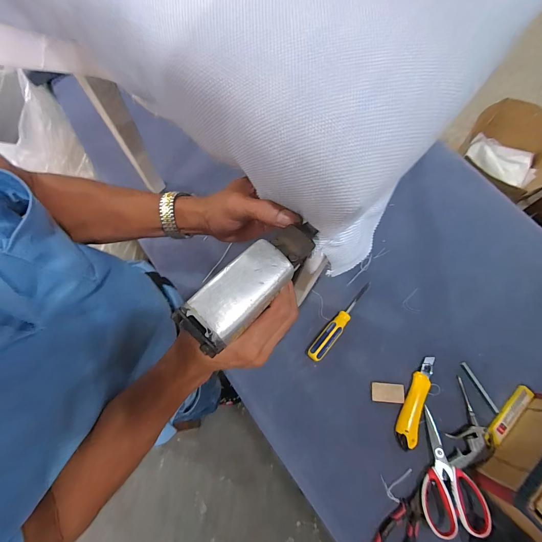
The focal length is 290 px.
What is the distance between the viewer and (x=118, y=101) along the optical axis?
1.535 feet

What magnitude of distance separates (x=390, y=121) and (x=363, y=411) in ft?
1.740

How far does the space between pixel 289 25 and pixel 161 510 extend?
1.512 m

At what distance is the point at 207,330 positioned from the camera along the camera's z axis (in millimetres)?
201

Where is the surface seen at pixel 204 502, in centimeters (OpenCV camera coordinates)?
(-26.1, 91.3, 114.4)

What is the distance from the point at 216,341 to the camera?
20.1 cm

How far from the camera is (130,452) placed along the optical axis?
0.287m

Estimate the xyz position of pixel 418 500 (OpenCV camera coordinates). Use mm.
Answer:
(263, 412, 519)

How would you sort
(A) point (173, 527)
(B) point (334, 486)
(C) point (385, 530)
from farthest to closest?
(A) point (173, 527), (B) point (334, 486), (C) point (385, 530)

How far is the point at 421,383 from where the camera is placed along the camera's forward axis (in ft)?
1.837

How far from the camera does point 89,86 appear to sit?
1.455ft

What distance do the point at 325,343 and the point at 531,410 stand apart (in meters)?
0.391

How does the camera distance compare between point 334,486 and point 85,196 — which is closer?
point 85,196

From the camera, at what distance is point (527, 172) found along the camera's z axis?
4.236ft

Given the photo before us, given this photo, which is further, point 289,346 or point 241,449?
point 241,449

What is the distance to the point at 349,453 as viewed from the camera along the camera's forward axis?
1.891ft

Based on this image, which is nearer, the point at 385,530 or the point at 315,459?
the point at 385,530

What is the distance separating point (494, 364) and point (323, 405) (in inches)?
13.87

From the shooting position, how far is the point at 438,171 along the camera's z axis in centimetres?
68.9

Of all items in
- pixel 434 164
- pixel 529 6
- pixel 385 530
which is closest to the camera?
pixel 529 6

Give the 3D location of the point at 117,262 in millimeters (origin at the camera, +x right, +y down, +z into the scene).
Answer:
(-194, -11, 367)

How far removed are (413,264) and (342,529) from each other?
53.3 centimetres

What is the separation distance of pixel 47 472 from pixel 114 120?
0.500 meters
